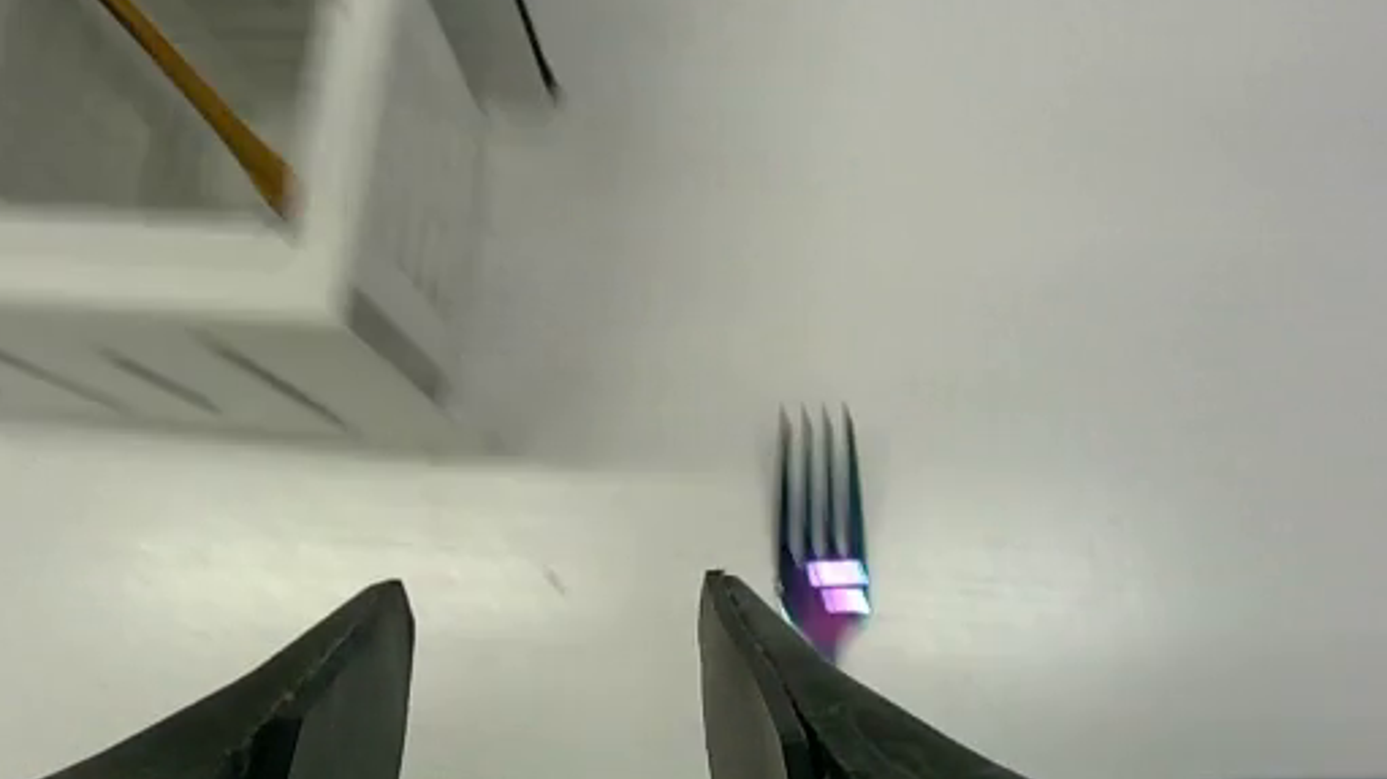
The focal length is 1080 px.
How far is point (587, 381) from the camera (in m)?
0.30
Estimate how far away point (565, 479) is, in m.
0.30
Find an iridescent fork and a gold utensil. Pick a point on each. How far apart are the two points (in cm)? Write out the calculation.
Iridescent fork: at (821, 525), depth ≈ 28.6 cm
Gold utensil: at (126, 23), depth ≈ 21.4 cm
Difference across the image ≈ 18.7 cm
Depth difference = 28.6 - 21.4 = 7.2 cm
Straight-line distance = sqrt(difference across the image^2 + depth difference^2) = sqrt(18.7^2 + 7.2^2) = 20.0 cm
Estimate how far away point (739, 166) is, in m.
0.31
